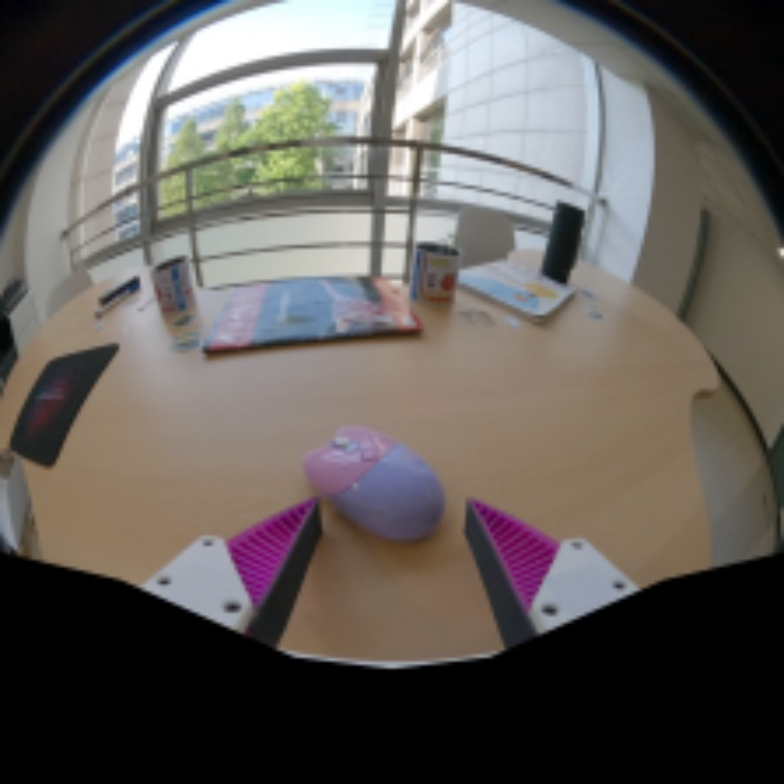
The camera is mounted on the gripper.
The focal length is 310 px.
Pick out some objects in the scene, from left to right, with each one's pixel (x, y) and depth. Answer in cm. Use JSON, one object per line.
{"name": "paper booklet", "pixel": [271, 313], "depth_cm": 39.5}
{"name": "purple computer mouse", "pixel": [369, 477], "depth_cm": 18.1}
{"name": "white chair", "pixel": [484, 236], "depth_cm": 127.5}
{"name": "paper booklet", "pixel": [537, 295], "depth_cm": 52.3}
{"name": "black cylindrical speaker", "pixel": [565, 232], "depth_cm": 57.1}

